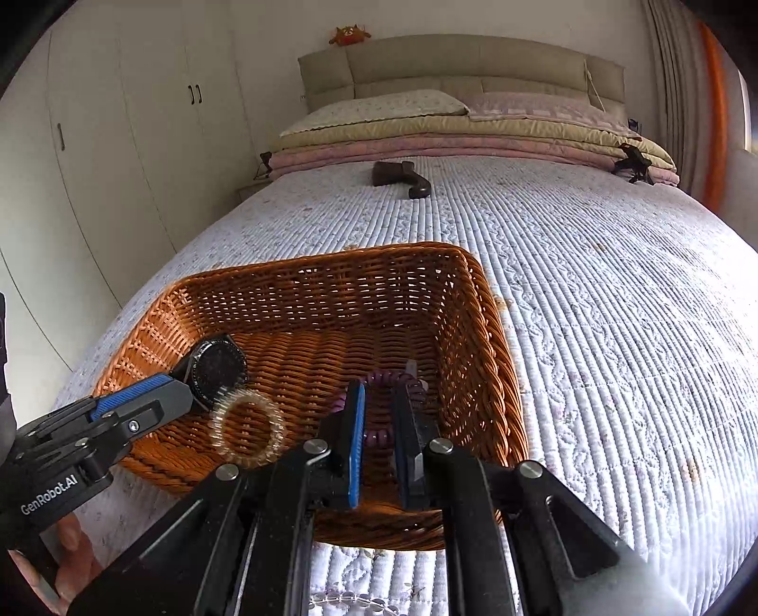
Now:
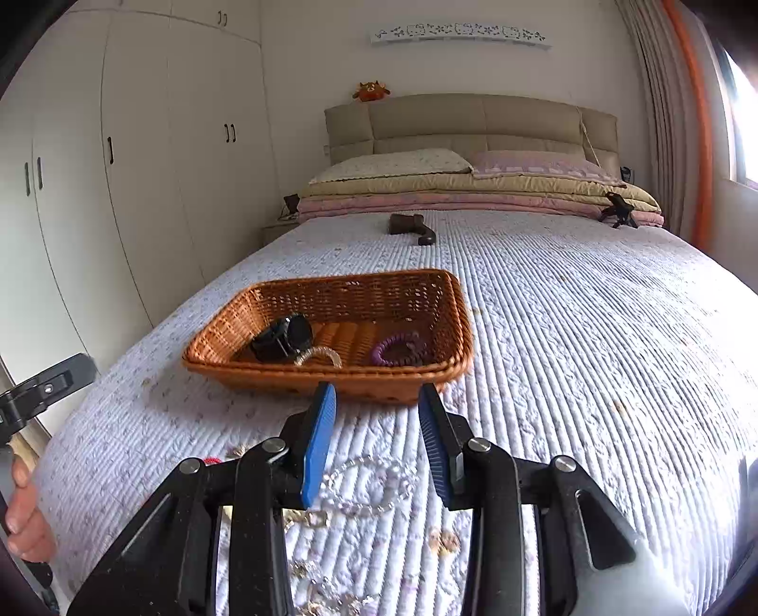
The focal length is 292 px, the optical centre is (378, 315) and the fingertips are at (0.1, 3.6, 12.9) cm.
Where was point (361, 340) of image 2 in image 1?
[320, 371]
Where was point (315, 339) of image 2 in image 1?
[255, 365]
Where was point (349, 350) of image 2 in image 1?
[303, 388]
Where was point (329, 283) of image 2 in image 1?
[273, 273]
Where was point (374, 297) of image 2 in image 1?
[344, 292]
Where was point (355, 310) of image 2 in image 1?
[315, 313]
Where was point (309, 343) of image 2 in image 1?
[238, 383]
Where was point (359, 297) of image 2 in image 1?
[320, 292]
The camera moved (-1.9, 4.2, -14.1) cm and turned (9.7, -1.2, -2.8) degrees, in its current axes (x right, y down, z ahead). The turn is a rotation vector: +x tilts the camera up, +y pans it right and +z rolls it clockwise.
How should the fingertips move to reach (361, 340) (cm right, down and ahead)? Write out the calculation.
Same point in image 1: (320, 371)
Lens distortion: small
Corrected for the turn = (320, 371) rotated by (-9.7, 1.2, 2.8) degrees = (320, 421)
Disparity in y = 421 - 340 = 81 px
Pixels from centre = 421 - 315 = 106 px
Depth = (focal length * move down - pixels from centre * move ahead) / disparity = (292 * 4.2 - 106 * (-14.1)) / 81 = (1226.4 - (-1494.6)) / 81 = 2721 / 81 = 33.6 cm
Right of the camera = (x - centre x) * depth / focal length = (361 - 378) * 33.6 / 292 = -2.0 cm
Down from the camera = (y - centre y) * depth / focal length = (340 - 315) * 33.6 / 292 = 2.9 cm
From the fingertips = (right, down, depth) - fingertips = (-2.0, 2.9, 33.6) - (0.1, 3.6, 12.9) = (-2.1, -0.7, 20.7) cm
Would closing now pinch that exact spot? no
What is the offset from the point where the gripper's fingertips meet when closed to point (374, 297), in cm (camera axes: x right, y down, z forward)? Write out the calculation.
Same point in image 1: (344, 292)
Lens distortion: small
Corrected for the turn = (344, 292) rotated by (-9.7, 1.2, 2.8) degrees = (350, 340)
Disparity in y = 340 - 297 = 43 px
Pixels from centre = 340 - 315 = 25 px
Depth = (focal length * move down - pixels from centre * move ahead) / disparity = (292 * 4.2 - 25 * (-14.1)) / 43 = (1226.4 - (-352.5)) / 43 = 1578.9 / 43 = 36.7 cm
Right of the camera = (x - centre x) * depth / focal length = (374 - 378) * 36.7 / 292 = -0.5 cm
Down from the camera = (y - centre y) * depth / focal length = (297 - 315) * 36.7 / 292 = -2.3 cm
From the fingertips = (right, down, depth) - fingertips = (-0.5, -2.3, 36.7) - (0.1, 3.6, 12.9) = (-0.6, -5.9, 23.8) cm
Would closing now pinch that exact spot? no
